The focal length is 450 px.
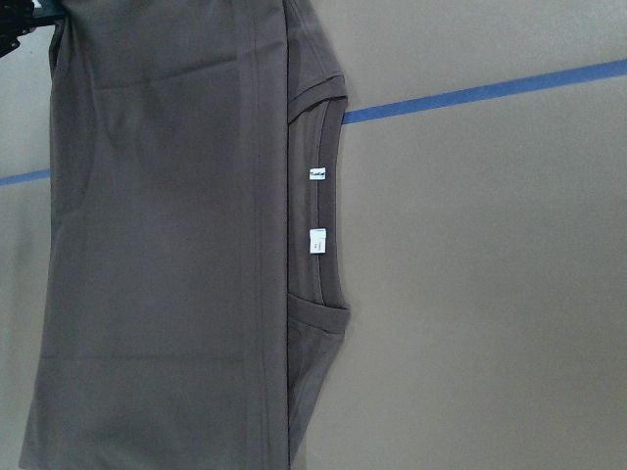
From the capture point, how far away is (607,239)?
268 millimetres

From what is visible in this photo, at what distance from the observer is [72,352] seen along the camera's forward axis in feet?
1.52

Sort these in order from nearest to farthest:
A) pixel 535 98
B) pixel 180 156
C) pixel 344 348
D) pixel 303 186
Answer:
pixel 535 98
pixel 344 348
pixel 303 186
pixel 180 156

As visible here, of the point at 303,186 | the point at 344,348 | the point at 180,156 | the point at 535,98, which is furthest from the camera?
the point at 180,156

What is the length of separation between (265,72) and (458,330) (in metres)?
0.27

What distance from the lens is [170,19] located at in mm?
466

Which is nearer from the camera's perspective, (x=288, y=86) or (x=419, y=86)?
(x=419, y=86)

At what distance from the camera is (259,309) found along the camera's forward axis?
369 mm

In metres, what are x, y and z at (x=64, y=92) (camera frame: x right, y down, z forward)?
(-0.294, -0.166, 0.530)

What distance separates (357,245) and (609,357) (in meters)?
0.17

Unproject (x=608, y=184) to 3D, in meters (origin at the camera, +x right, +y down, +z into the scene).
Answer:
(0.177, -0.030, 0.272)

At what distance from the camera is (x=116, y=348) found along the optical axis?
0.44m

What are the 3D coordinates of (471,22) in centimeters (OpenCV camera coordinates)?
(11.2, -15.1, 32.4)

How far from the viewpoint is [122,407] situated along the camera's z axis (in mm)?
421

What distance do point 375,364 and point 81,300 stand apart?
1.048 ft

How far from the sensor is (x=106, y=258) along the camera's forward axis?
45.9 centimetres

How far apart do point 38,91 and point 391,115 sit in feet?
1.51

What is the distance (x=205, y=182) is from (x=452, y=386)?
0.877 ft

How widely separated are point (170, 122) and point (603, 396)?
0.41 m

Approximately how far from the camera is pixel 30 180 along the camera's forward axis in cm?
53.9

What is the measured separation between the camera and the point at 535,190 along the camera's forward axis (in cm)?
29.0

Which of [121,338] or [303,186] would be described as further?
[121,338]
